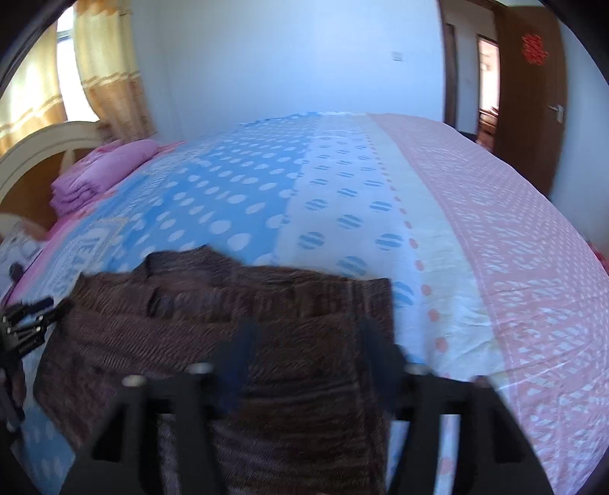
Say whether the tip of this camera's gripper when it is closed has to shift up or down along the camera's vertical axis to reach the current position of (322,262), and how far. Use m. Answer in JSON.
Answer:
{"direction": "up", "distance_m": 0.036}

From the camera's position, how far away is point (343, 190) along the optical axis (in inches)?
13.40

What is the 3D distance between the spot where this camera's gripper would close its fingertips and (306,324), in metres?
0.047

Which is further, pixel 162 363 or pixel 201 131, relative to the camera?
pixel 201 131

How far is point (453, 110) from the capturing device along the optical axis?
8.269ft

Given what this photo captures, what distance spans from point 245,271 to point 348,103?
1973 millimetres

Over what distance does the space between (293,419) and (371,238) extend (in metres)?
0.199

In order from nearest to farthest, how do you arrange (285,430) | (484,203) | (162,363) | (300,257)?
1. (285,430)
2. (162,363)
3. (300,257)
4. (484,203)

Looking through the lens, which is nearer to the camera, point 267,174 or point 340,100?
point 267,174

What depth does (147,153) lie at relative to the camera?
94.3cm

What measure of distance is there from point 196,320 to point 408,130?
0.795 meters

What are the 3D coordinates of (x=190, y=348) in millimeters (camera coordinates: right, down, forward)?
(-98, 72, 170)

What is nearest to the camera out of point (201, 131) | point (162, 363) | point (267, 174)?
point (162, 363)

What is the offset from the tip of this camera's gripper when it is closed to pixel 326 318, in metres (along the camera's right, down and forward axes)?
(0.013, 0.007, 0.047)

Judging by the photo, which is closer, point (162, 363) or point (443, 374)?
point (443, 374)

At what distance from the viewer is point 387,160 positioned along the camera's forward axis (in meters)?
0.437

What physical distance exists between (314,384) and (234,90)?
88.15 inches

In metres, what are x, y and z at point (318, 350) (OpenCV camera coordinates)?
(0.008, 0.063, 0.159)

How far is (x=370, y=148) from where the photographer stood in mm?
495

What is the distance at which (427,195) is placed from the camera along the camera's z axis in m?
0.321

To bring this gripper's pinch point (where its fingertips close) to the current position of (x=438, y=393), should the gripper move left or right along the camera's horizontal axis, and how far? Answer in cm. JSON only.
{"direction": "right", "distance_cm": 4.2}

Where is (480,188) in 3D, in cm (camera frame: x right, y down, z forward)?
(32.6, -13.8, 33.4)

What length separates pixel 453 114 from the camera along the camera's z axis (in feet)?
8.427

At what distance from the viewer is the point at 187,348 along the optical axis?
6.68 inches

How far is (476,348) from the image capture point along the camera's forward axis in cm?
14.7

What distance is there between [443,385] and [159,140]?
7.300 feet

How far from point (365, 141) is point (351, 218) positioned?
14.88 inches
